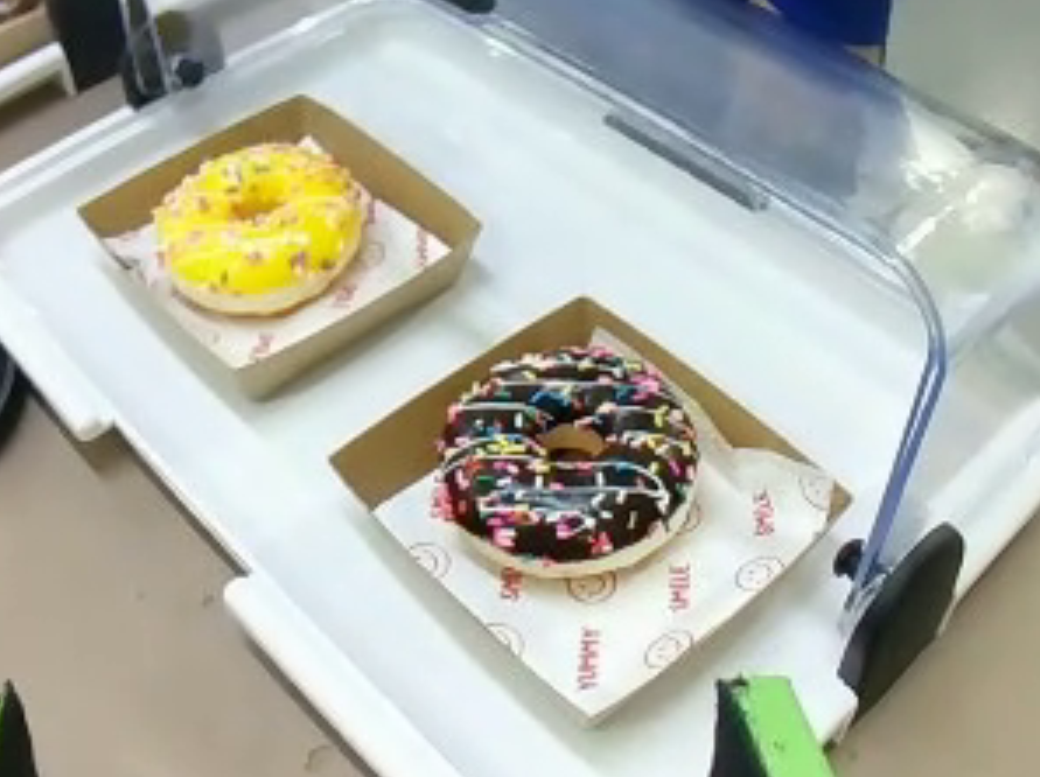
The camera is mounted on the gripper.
farther target (the sprinkled chocolate donut near x=572, y=453, the yellow donut near x=260, y=232): The yellow donut.
the sprinkled chocolate donut near x=572, y=453 est. width: 9.0 cm.
the yellow donut near x=260, y=232 - width: 9.4 cm.
